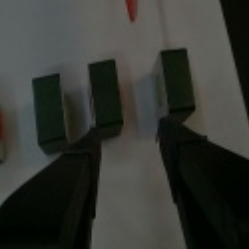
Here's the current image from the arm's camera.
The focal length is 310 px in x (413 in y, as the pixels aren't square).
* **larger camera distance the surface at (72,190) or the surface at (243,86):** The surface at (243,86)
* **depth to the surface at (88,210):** 12 cm
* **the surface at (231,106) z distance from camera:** 24 cm
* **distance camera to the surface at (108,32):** 25 cm
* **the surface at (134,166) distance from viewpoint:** 23 cm
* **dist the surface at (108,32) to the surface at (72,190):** 17 cm
